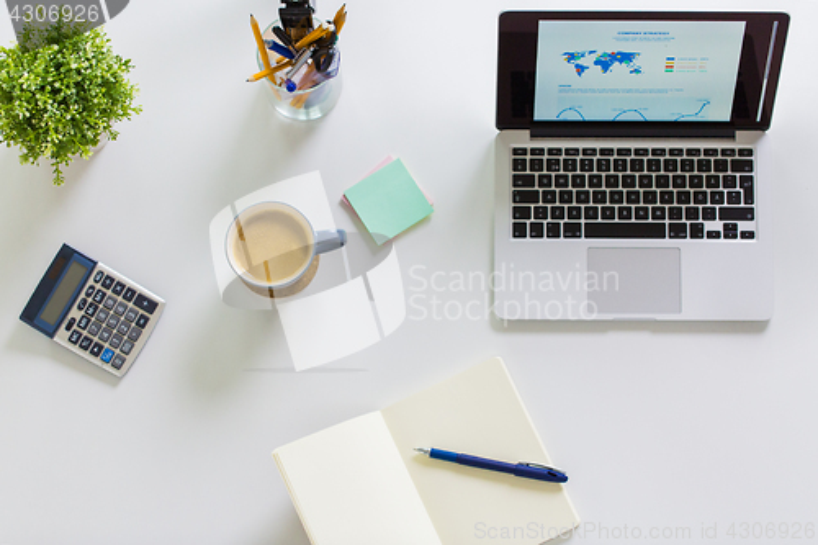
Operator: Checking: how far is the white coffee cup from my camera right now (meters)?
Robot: 0.857 m.
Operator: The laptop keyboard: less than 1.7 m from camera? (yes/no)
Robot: Yes.
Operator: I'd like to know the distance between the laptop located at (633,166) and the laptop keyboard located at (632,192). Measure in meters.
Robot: 0.028 m.
